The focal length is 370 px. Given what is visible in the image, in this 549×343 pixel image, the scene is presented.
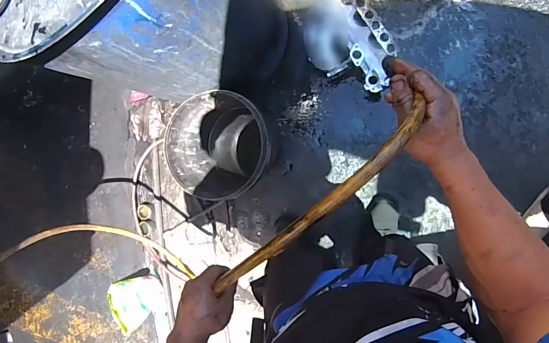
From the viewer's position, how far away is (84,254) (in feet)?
3.749

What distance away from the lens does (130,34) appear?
592mm

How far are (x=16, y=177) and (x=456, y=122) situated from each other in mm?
1099

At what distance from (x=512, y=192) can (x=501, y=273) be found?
1082 millimetres

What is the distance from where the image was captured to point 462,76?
1.199 m

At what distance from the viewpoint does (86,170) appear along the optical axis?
3.940ft

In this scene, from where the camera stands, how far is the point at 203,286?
50.8cm

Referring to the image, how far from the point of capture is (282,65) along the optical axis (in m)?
1.362

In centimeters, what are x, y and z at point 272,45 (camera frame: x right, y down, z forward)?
(-1.3, -46.7, 131.8)

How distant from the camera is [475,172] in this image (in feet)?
1.211

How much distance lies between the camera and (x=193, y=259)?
1468mm

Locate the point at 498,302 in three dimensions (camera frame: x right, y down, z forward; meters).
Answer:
(0.241, 0.137, 0.327)

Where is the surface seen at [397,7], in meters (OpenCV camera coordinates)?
(0.445, -0.638, 1.252)

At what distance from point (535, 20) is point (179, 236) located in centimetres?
170.3

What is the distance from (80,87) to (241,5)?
0.713 meters

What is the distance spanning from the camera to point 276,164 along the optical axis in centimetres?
137.3
